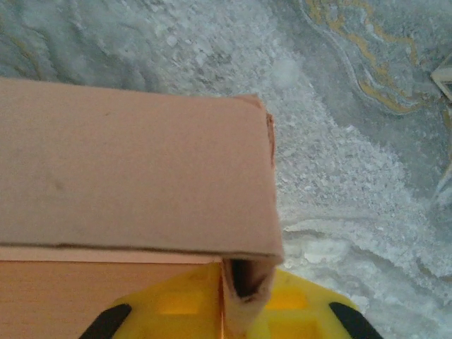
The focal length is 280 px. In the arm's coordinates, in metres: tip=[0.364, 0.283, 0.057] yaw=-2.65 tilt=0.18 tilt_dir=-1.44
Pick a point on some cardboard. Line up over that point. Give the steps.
Cardboard: pixel (120, 173)
Spot straight below the gripper: (223, 220)
Error right in the image: about -0.025 m
Error up in the image: about 0.043 m
Image right, in the arm's axes = (cos(yaw), sin(yaw)) = (cos(-2.65), sin(-2.65)) = (-0.882, -0.472)
Image up, in the arm's axes = (-sin(yaw), cos(yaw)) = (0.472, -0.882)
Move = error right * image right + error up * image up = -0.025 * (-0.882, -0.472) + 0.043 * (0.472, -0.882) = (0.042, -0.026) m
Target = tip + move = (0.364, 0.283) + (0.042, -0.026) = (0.406, 0.257) m
Distance to move = sqrt(0.042^2 + (-0.026)^2) = 0.049 m
Lined up already (within 0.02 m)? 0.049 >= 0.02, so no
